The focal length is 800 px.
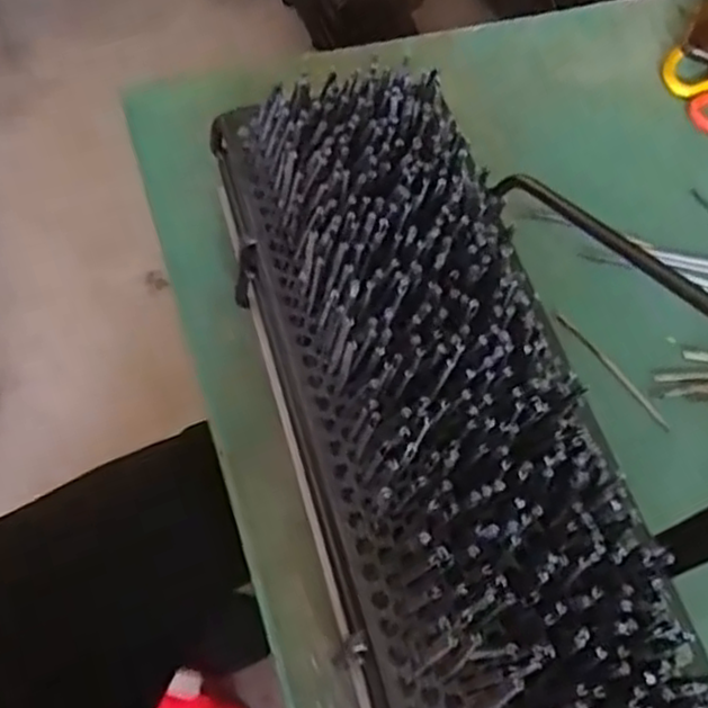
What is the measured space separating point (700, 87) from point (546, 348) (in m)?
0.392

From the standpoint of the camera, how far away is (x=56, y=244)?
1.261 meters

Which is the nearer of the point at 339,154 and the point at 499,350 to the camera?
the point at 499,350

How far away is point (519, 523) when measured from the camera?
332mm

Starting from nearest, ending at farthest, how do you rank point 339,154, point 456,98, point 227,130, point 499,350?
point 499,350
point 339,154
point 227,130
point 456,98

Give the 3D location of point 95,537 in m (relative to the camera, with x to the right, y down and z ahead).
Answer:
(-0.175, 0.122, 0.549)

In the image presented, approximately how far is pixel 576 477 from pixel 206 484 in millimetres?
302

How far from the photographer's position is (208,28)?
58.77 inches

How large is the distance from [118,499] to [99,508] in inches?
0.53

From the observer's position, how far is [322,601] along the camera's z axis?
41.9 centimetres

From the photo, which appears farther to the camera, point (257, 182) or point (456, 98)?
point (456, 98)

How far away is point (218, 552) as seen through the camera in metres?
0.582

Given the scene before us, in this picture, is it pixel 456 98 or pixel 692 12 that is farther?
pixel 692 12

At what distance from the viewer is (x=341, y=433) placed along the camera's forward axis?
1.279 feet

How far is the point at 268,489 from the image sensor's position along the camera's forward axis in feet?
1.518

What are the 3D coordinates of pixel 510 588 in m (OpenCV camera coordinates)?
(0.062, 0.091, 0.322)

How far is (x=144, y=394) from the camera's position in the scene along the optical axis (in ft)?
3.847

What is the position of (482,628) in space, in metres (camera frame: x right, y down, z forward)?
(0.050, 0.105, 0.318)

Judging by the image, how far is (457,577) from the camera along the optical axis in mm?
324

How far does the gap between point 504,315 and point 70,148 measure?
1240mm

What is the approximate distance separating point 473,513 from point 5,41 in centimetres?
141.4

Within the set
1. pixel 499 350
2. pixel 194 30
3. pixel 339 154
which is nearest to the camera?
pixel 499 350

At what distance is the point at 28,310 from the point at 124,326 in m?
0.145
